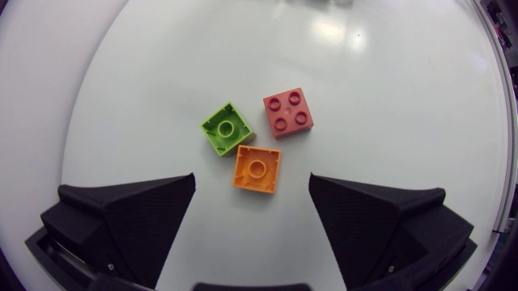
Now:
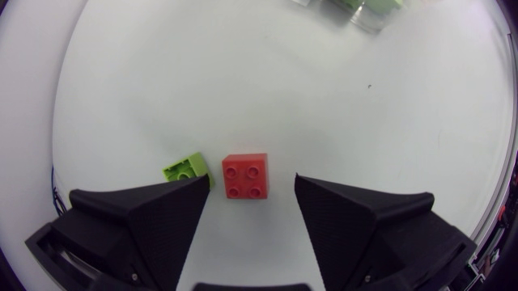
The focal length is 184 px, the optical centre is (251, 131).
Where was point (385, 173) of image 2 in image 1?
[402, 94]
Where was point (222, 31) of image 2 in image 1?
[242, 23]
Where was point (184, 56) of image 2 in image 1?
[214, 44]
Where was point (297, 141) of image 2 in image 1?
[321, 80]
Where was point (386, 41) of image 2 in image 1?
[357, 8]
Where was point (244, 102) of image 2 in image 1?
[270, 62]
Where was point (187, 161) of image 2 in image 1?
[229, 106]
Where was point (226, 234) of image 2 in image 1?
[275, 204]
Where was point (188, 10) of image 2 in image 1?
[211, 16]
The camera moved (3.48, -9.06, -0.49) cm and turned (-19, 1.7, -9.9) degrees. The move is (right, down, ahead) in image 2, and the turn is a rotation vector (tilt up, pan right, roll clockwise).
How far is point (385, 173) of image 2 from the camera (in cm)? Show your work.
Match in image 1: (402, 94)
Lens distortion: too large to triangulate
Estimated depth ≈ 12.7 cm
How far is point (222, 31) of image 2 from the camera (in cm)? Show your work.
Match in image 1: (242, 23)
Lens distortion: too large to triangulate
Estimated depth ≈ 13.7 cm
